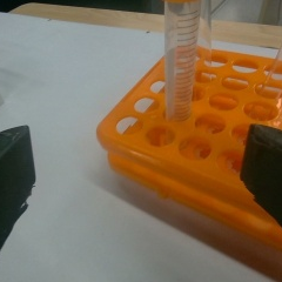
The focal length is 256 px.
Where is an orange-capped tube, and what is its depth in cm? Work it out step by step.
Position in the image: (182, 65)
Endpoints: (165, 60), (195, 60)
Size in pixels = 195 - 165 = 30 px
Actual size ≈ 1.6 cm
Depth = focal length · actual size / size in pixels = 256 · 1.6 / 30 = 13.7 cm
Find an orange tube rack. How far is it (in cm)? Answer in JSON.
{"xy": [200, 163], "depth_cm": 13.8}
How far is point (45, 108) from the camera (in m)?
0.275
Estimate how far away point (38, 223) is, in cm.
18.3
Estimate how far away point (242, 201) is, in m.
0.128
